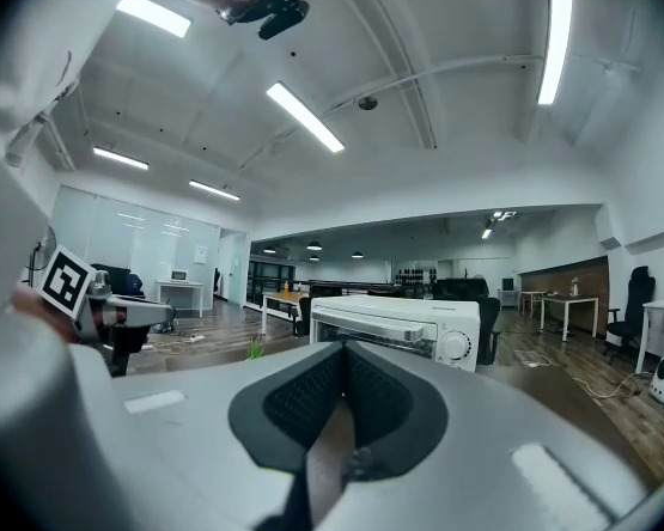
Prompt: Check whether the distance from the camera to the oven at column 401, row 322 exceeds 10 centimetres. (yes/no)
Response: yes

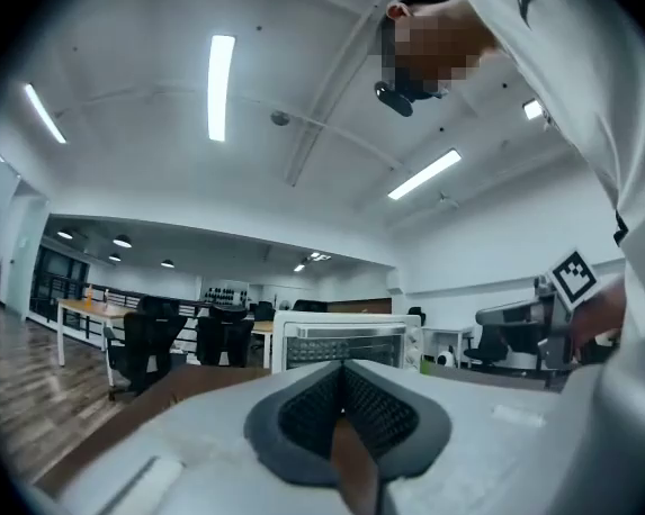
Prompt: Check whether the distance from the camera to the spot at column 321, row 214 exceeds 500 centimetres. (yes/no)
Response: no

